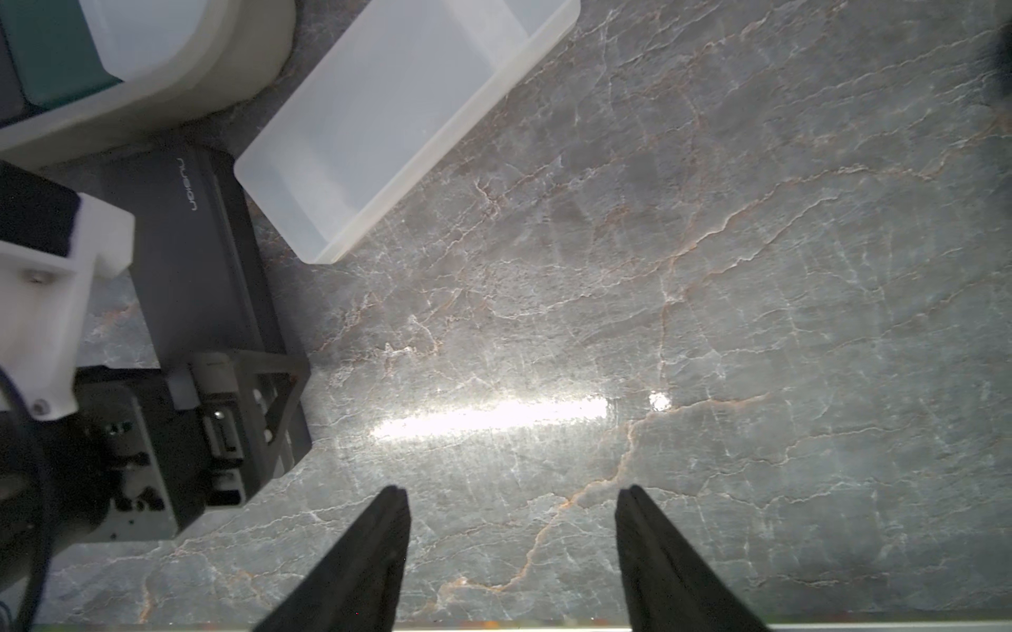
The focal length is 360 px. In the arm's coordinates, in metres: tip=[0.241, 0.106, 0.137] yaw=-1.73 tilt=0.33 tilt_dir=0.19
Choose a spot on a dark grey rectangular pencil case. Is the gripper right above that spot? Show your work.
Dark grey rectangular pencil case: pixel (207, 257)
Where the gripper would land: (532, 362)
Gap right in the picture ≈ -0.188 m
Gap up in the picture ≈ 0.058 m
Picture right, in the arm's axes = (cos(yaw), sin(yaw)) = (cos(-1.73), sin(-1.73)) = (-0.159, -0.987)
Picture up, in the arm's axes = (-sin(yaw), cos(yaw)) = (0.987, -0.159)
Move = gap right × picture right + gap up × picture up = -0.188 × (-0.159, -0.987) + 0.058 × (0.987, -0.159) = (0.087, 0.176) m
Target = tip + move = (0.241, 0.106) + (0.087, 0.176) = (0.328, 0.282) m
Distance to move = √(0.087² + 0.176²) = 0.196 m
Lined up (within 0.02 m)? 0.196 ≥ 0.02, so no
